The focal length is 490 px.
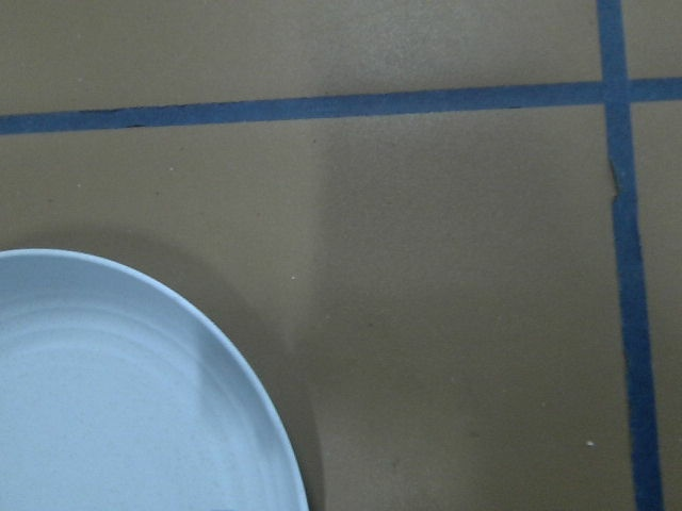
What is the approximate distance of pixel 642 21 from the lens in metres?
0.207

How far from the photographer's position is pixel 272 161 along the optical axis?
0.218 m

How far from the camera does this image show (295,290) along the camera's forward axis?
0.210 m

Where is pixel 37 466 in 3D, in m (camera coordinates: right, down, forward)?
(-0.130, 0.091, 0.209)

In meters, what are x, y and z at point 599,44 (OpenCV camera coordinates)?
(0.109, -0.089, 0.208)

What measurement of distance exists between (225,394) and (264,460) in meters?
0.030

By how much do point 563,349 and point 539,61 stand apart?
0.121m

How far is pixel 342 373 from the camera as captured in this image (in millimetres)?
202

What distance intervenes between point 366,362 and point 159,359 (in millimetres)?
87

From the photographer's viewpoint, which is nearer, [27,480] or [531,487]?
[531,487]

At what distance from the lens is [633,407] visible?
7.37 inches

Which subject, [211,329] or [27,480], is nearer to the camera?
[211,329]

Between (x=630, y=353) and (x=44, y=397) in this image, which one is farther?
(x=44, y=397)

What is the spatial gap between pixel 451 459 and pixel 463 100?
148 mm

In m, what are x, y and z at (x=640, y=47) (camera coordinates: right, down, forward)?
(0.125, -0.087, 0.205)

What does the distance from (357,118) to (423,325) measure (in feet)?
0.307

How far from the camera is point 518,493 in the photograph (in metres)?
0.188

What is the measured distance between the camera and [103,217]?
22.5 centimetres

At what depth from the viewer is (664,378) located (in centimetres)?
18.7

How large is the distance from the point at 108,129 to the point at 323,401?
0.523 feet

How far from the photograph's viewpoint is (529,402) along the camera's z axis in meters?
0.192
